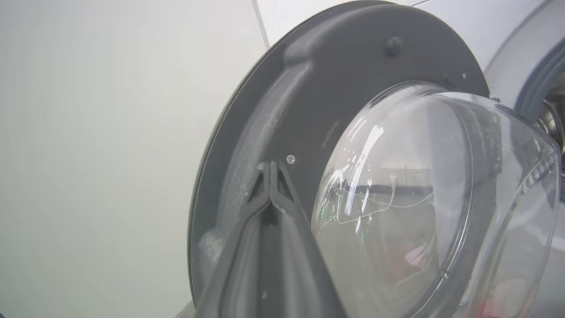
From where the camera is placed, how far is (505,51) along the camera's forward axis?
31.1 centimetres

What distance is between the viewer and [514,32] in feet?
0.97

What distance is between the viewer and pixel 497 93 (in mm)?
342

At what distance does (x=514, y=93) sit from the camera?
0.33 m

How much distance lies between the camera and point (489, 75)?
33.5cm

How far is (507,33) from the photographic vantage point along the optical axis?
300 millimetres

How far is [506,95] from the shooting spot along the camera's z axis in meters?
0.34

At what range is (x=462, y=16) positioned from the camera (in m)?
0.32
